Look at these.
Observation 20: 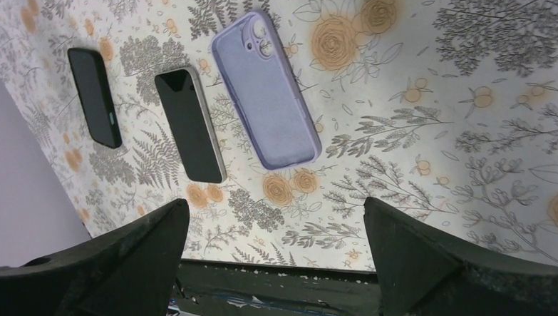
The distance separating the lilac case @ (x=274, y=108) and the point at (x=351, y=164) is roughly 9.5 cm.
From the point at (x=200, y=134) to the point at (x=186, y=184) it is 10.3 cm.
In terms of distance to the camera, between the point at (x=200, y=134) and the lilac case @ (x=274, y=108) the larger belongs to the point at (x=200, y=134).
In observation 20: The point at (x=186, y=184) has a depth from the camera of 44.7 cm.
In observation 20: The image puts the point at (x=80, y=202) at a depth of 68.9 cm.
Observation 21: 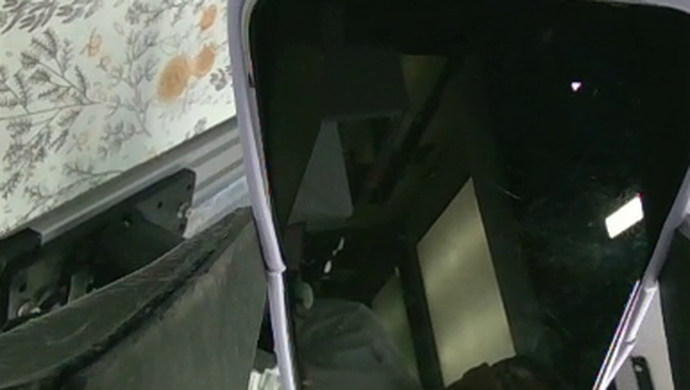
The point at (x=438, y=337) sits 15.5 cm from the camera.
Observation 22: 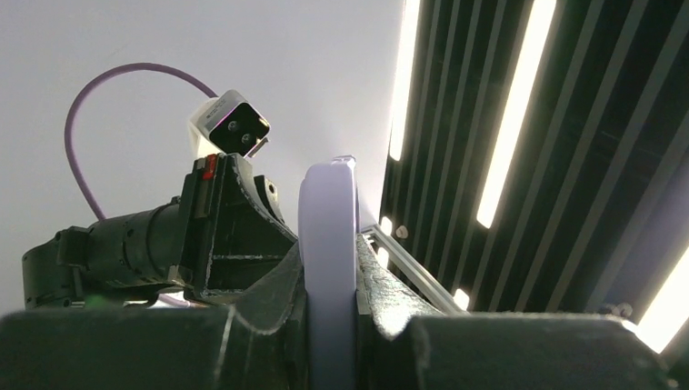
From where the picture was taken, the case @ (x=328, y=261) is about 8.9 cm away.
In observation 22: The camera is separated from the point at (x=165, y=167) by 70.7 cm.
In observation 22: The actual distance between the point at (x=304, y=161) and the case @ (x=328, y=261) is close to 76.0 cm.
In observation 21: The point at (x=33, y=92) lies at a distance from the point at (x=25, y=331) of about 42.0 cm.
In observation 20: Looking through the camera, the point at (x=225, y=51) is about 31.8 cm away.
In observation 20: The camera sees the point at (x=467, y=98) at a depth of 22.4 cm.
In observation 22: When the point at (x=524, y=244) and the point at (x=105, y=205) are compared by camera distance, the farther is the point at (x=524, y=244).
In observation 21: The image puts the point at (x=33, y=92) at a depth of 47.8 cm.
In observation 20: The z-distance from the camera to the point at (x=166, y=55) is 36.8 cm.
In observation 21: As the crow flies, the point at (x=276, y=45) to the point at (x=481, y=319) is 7.0 cm.
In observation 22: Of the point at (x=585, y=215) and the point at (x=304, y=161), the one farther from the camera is the point at (x=585, y=215).
